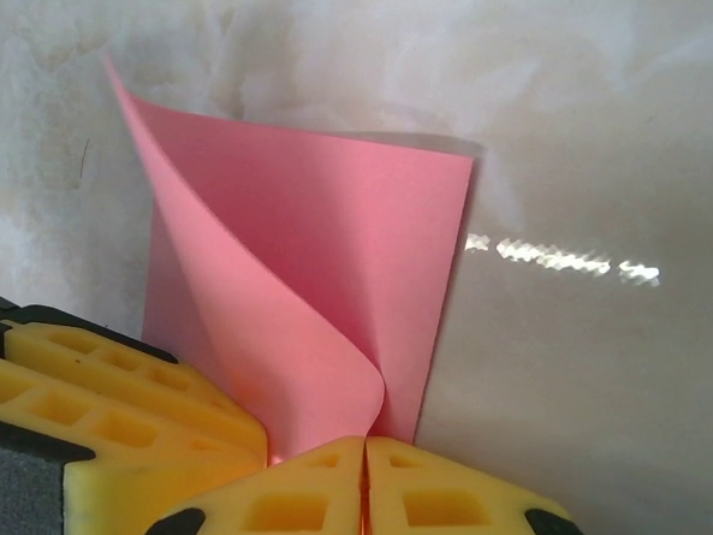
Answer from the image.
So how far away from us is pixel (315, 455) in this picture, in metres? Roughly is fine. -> 0.08 metres.
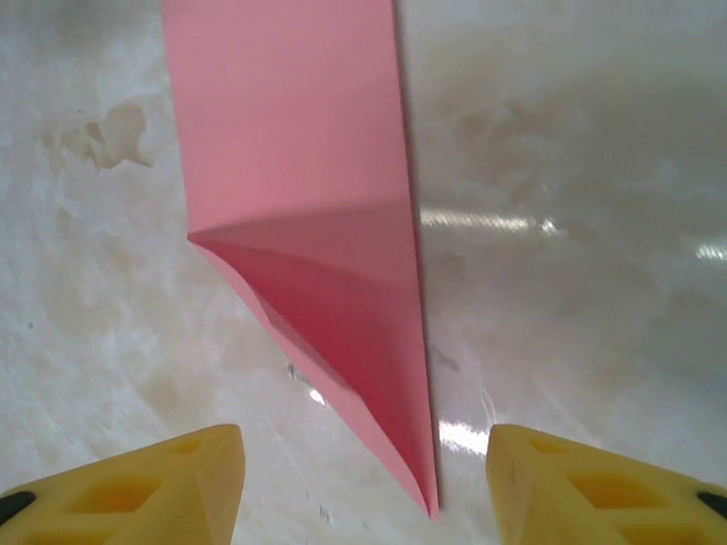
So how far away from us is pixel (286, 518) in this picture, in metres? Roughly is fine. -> 0.17 metres.
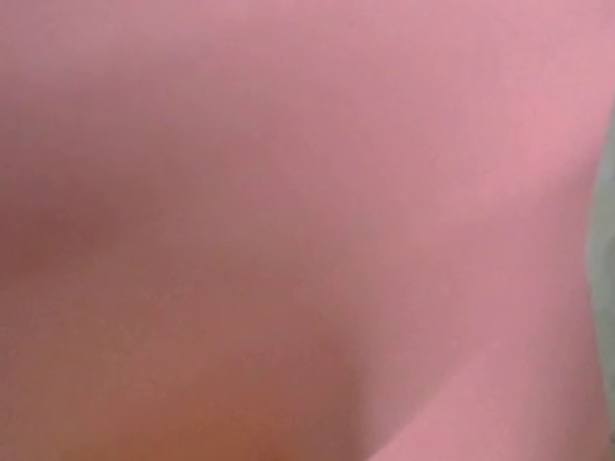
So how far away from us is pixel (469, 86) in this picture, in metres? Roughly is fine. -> 0.10 metres.
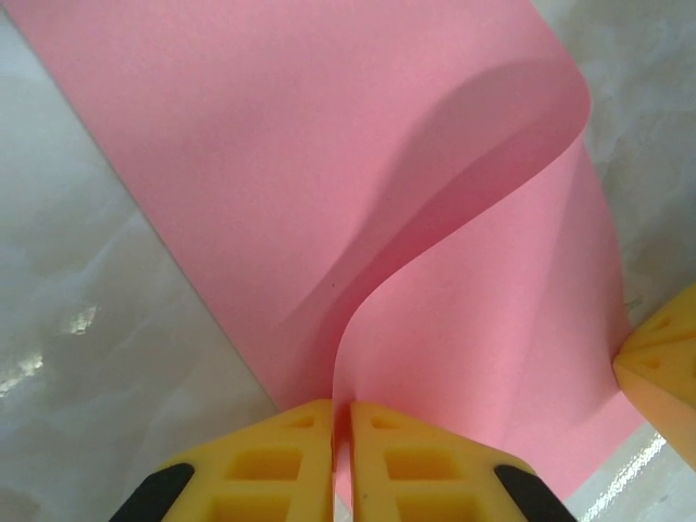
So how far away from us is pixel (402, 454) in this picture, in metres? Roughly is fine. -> 0.07 metres.
